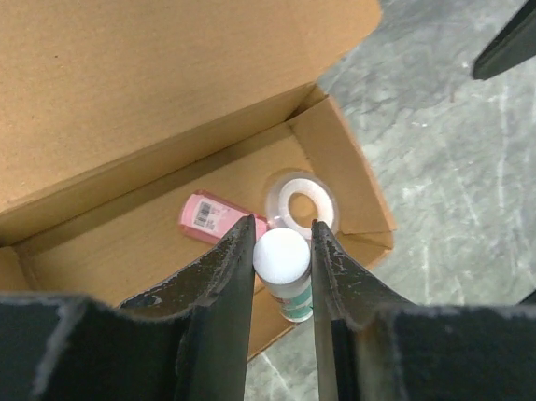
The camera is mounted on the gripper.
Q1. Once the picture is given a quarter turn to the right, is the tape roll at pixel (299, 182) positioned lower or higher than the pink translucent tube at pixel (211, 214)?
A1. lower

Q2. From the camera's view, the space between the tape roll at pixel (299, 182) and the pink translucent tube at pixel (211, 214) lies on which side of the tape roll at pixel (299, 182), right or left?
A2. left

